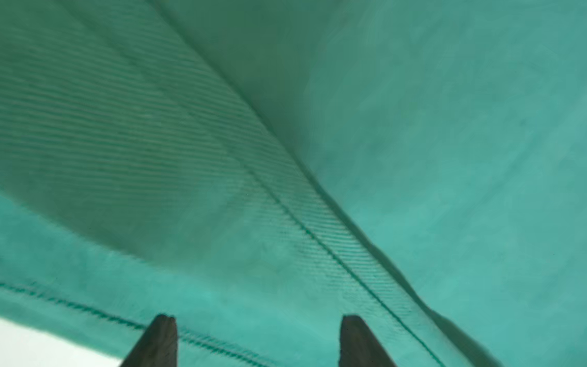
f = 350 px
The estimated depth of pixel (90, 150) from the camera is 9.2 centimeters.
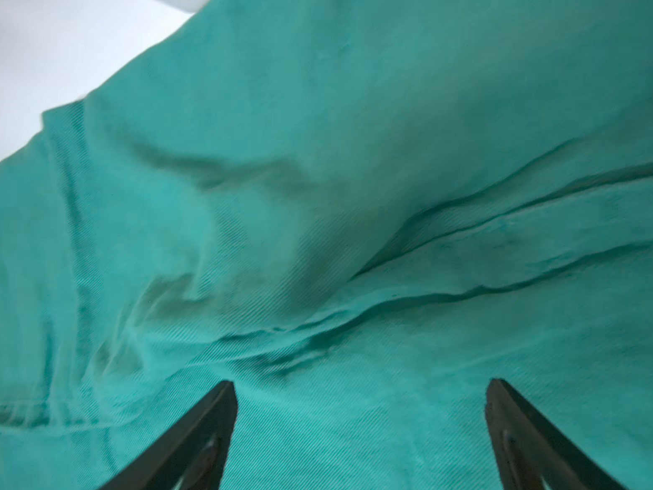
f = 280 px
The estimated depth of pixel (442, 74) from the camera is 12.7 centimeters.
